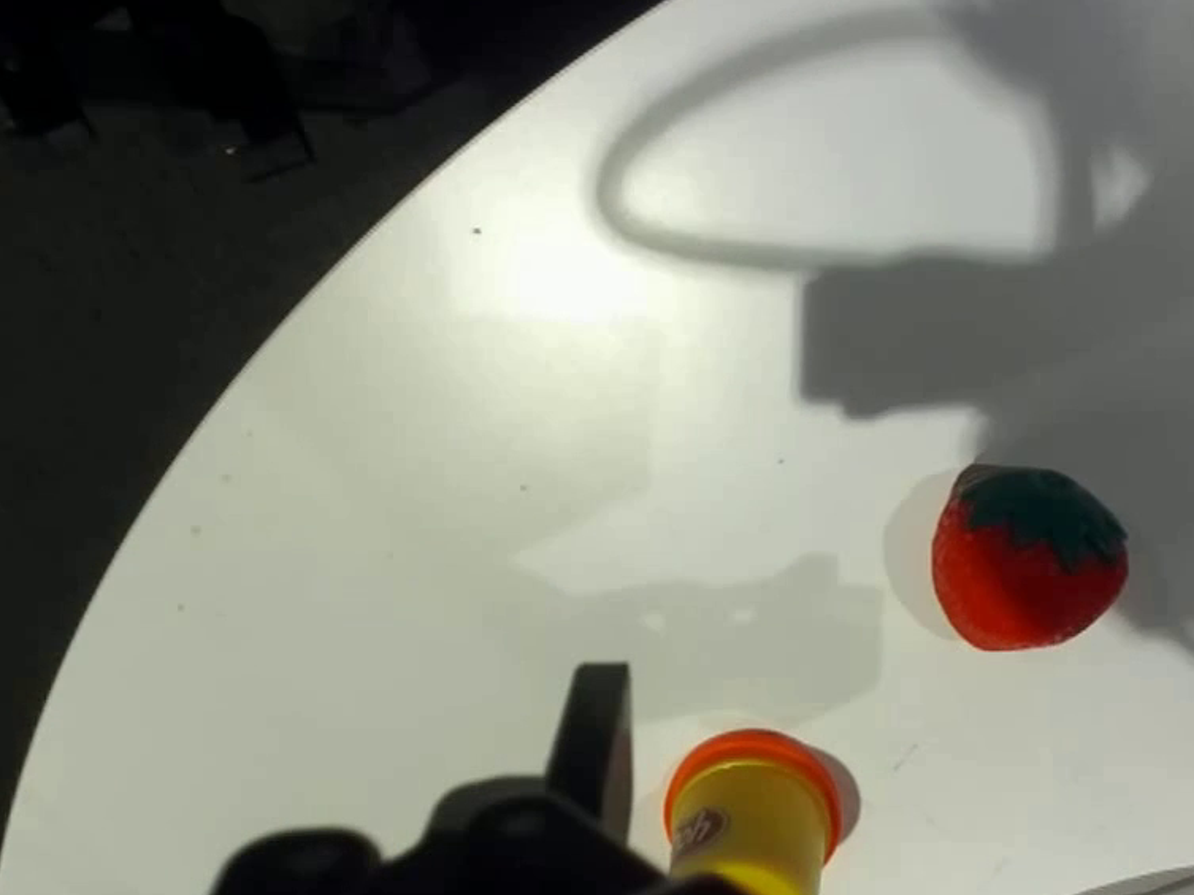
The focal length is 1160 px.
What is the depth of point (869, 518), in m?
0.31
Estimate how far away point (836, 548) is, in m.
0.31
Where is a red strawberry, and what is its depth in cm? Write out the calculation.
Position in the image: (1029, 540)
Edge pixels: (933, 557), (1126, 557)
Size in the image = 1126 - 933 = 193 px
Real size ≈ 4.4 cm
Depth = focal length · real size / size in the image = 1160 · 4.4 / 193 = 26.4 cm
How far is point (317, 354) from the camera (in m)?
0.31
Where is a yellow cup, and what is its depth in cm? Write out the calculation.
Position in the image: (755, 805)
Edge pixels: (667, 793), (834, 844)
Size in the image = √((834 - 667)² + (844 - 793)²) = 175 px
Real size ≈ 4.9 cm
Depth = focal length · real size / size in the image = 1160 · 4.9 / 175 = 32.5 cm
